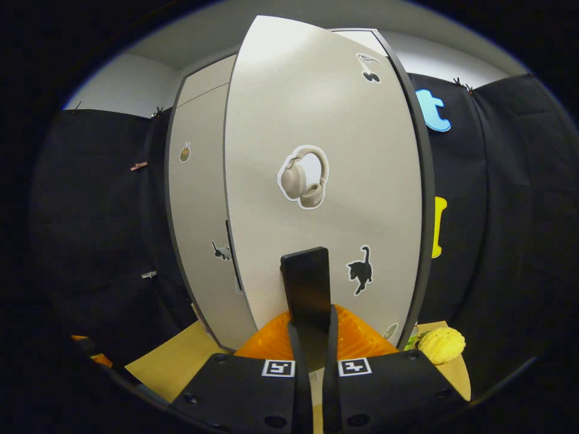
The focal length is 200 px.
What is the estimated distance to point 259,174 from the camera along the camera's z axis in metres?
0.12

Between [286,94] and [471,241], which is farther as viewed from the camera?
[471,241]

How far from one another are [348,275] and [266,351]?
92 millimetres

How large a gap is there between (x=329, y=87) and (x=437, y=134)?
1.318 feet

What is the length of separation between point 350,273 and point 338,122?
139 millimetres

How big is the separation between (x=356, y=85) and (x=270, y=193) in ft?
0.46

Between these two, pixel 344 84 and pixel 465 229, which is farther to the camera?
pixel 465 229

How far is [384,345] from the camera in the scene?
7.5 cm

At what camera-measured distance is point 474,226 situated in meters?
0.37

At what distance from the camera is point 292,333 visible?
0.10 metres

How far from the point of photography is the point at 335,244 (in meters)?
0.14

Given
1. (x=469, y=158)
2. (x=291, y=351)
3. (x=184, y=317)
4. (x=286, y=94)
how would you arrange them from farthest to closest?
(x=184, y=317) > (x=469, y=158) > (x=286, y=94) > (x=291, y=351)

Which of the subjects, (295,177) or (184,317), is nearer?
(295,177)

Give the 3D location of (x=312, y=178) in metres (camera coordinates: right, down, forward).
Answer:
(0.016, -0.031, 0.132)

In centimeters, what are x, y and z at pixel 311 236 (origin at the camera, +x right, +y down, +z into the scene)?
(1.5, 1.6, 13.4)

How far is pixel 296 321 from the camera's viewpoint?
11.2cm

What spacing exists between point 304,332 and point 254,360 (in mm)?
56

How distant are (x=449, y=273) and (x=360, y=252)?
0.53 m

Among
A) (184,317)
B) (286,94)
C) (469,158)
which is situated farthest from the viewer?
(184,317)

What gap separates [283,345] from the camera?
90 millimetres

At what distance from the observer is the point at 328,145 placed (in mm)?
132

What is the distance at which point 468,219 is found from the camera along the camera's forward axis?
37.2 centimetres

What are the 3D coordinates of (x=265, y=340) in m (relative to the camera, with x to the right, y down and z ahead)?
(-0.017, 0.084, 0.094)
